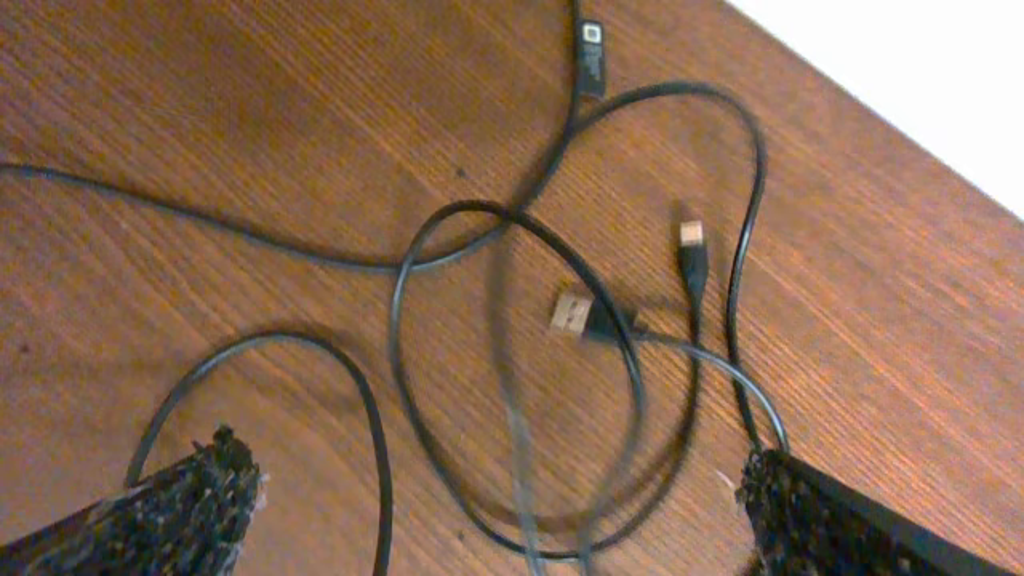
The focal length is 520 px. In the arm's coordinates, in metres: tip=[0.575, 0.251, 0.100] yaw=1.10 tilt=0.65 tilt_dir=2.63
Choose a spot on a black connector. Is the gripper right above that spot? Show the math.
Black connector: at (591, 60)
Going straight down, the gripper lands at: (502, 429)
Error right in the picture ≈ 0.036 m
Error up in the picture ≈ 0.153 m
Picture right, in the arm's axes = (cos(yaw), sin(yaw)) = (cos(1.10), sin(1.10)) = (0.454, 0.891)
Picture up, in the arm's axes = (-sin(yaw), cos(yaw)) = (-0.891, 0.454)
Move = error right × picture right + error up × picture up = 0.036 × (0.454, 0.891) + 0.153 × (-0.891, 0.454) = (-0.120, 0.102) m
Target = tip + move = (0.575, 0.251) + (-0.120, 0.102) = (0.455, 0.353) m
Length of the move = √((-0.120)² + 0.102²) = 0.157 m
Lined up (within 0.02 m)? 0.157 ≥ 0.02, so no
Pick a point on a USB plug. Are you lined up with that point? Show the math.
USB plug: at (572, 312)
Going straight down, the gripper lands at: (502, 429)
Error right in the picture ≈ 0.027 m
Error up in the picture ≈ 0.045 m
Picture right, in the arm's axes = (cos(yaw), sin(yaw)) = (cos(1.10), sin(1.10)) = (0.454, 0.891)
Picture up, in the arm's axes = (-sin(yaw), cos(yaw)) = (-0.891, 0.454)
Move = error right × picture right + error up × picture up = 0.027 × (0.454, 0.891) + 0.045 × (-0.891, 0.454) = (-0.028, 0.044) m
Target = tip + move = (0.575, 0.251) + (-0.028, 0.044) = (0.547, 0.295) m
Length of the move = √((-0.028)² + 0.044²) = 0.052 m
Lined up (within 0.02 m)? 0.052 ≥ 0.02, so no
